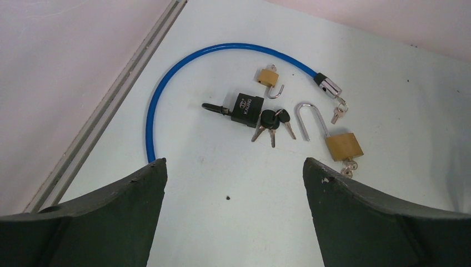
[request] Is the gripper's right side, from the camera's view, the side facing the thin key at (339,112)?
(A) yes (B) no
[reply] (A)
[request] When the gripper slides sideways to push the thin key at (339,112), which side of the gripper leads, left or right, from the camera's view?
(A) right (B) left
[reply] (A)
